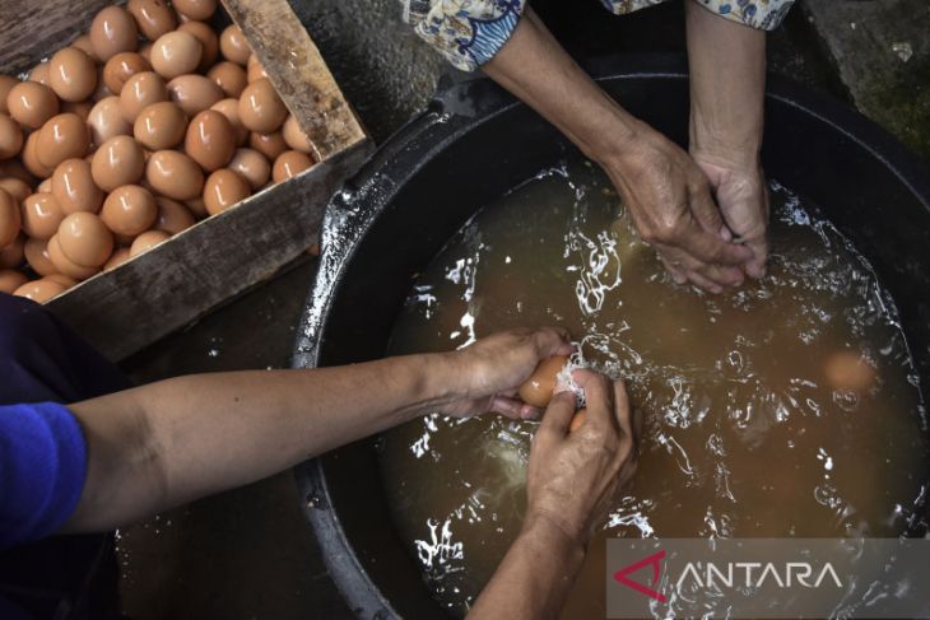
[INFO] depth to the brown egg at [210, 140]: 114 centimeters
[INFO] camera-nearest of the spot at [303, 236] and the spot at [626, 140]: the spot at [626, 140]
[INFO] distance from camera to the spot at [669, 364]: 98 centimeters
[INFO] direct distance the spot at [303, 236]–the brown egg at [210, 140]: 12 centimeters
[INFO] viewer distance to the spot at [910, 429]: 96 centimeters
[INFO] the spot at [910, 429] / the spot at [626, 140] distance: 30 centimeters
